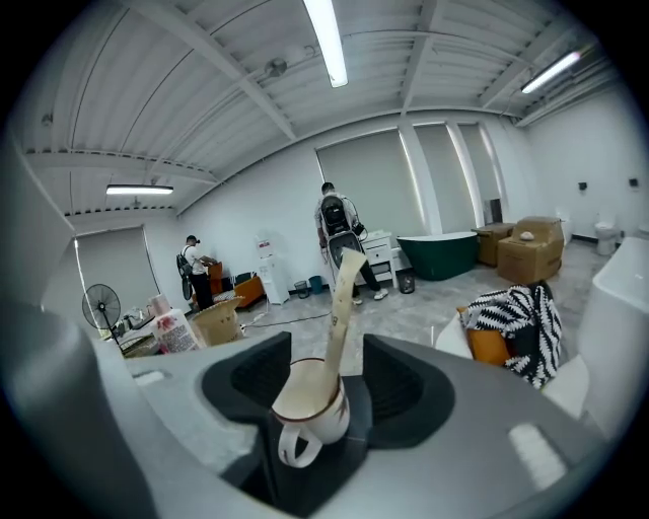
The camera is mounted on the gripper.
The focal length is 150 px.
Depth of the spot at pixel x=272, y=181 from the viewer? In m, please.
2.75 m
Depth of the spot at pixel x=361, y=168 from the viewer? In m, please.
2.49 m
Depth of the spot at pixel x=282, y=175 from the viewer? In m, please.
2.70 m
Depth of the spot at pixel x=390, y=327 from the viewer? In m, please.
1.36 m
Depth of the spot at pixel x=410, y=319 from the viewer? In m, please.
1.38 m
